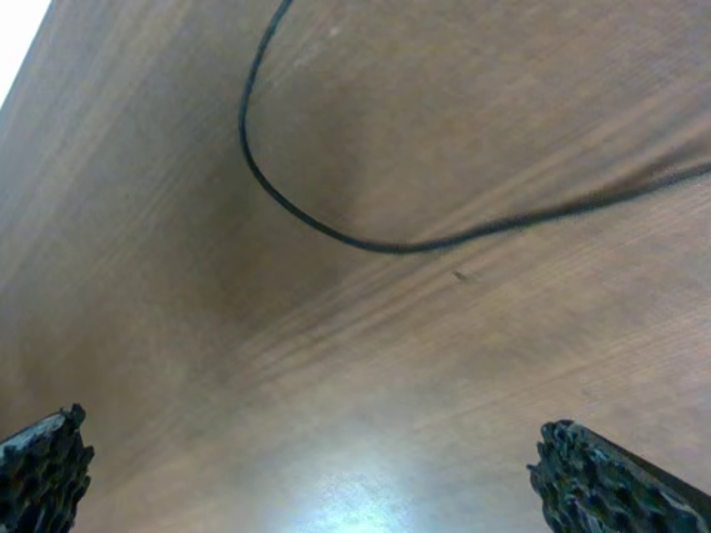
Along the viewing direction, how far away is the spot at pixel (504, 92)?
(A) 44.5 centimetres
(B) 78.0 centimetres
(C) 25.4 centimetres
Answer: C
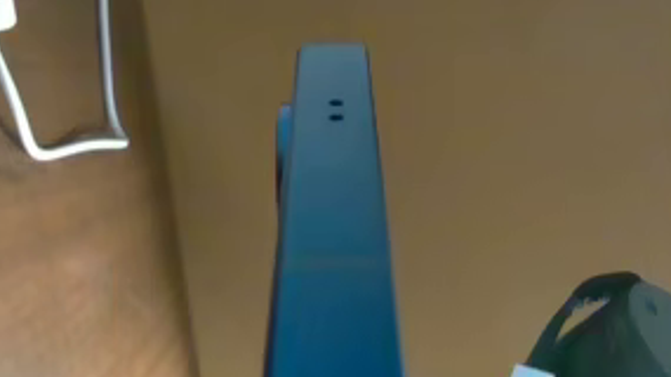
Along the viewing direction, how far away is the spot at pixel (643, 121)?
(A) 21.9 centimetres
(B) 183.9 centimetres
(C) 44.5 centimetres
(D) 90.5 centimetres
Answer: D
